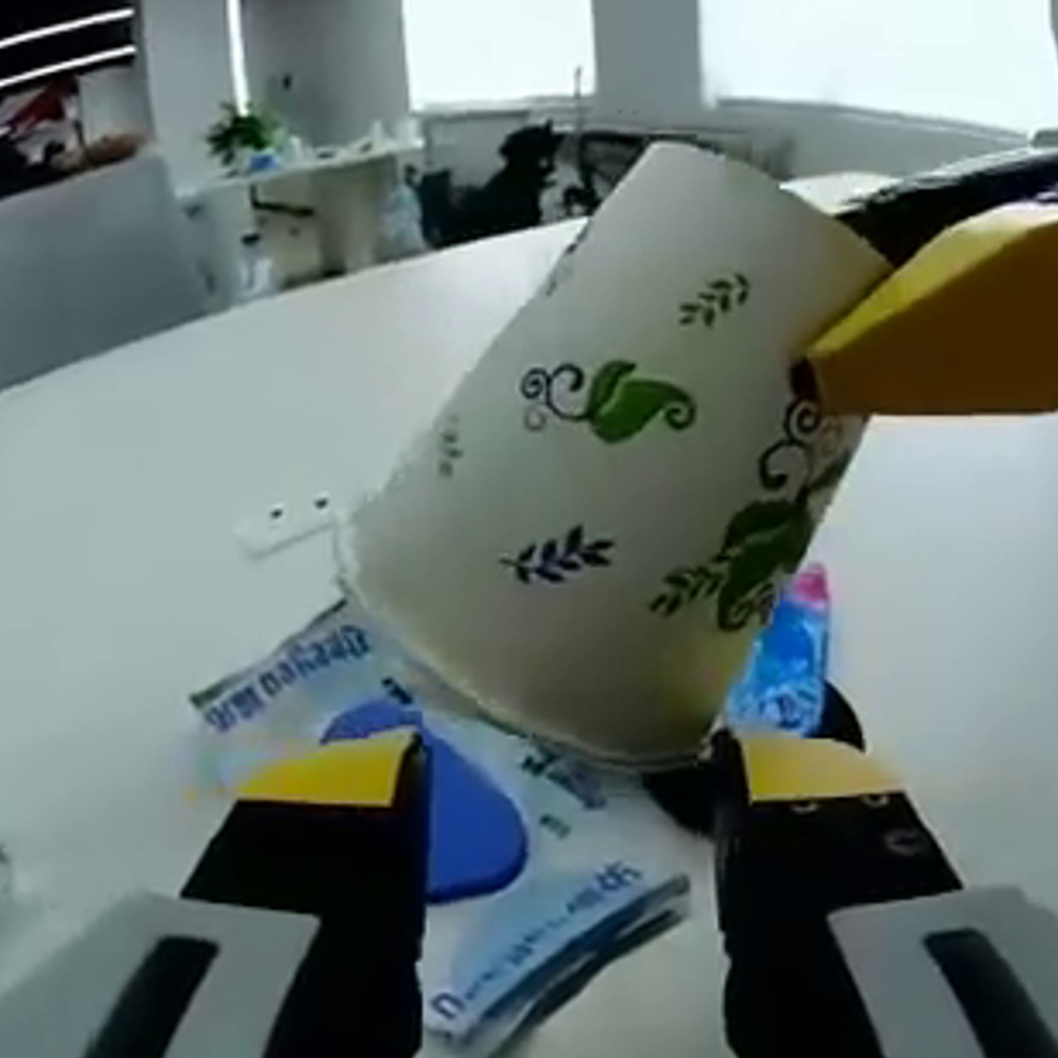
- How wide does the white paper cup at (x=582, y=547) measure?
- The breadth of the white paper cup at (x=582, y=547) is about 5.5 cm.
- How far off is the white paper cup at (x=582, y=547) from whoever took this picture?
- The depth of the white paper cup at (x=582, y=547) is 9.5 cm.
